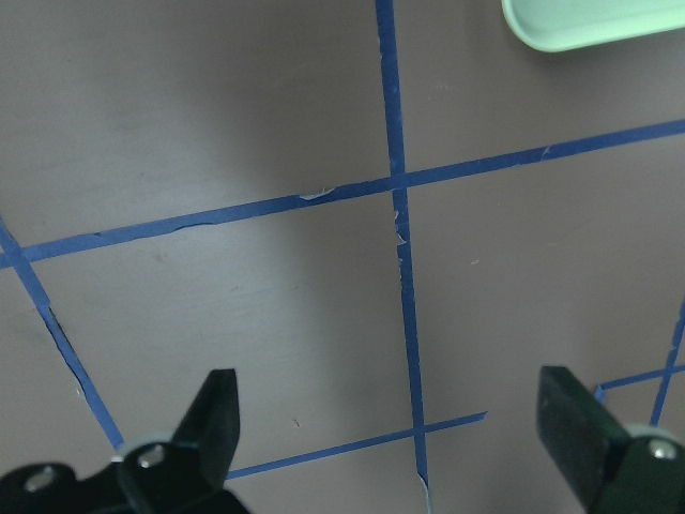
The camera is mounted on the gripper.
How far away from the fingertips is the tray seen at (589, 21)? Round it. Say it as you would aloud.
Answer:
twenty-five centimetres
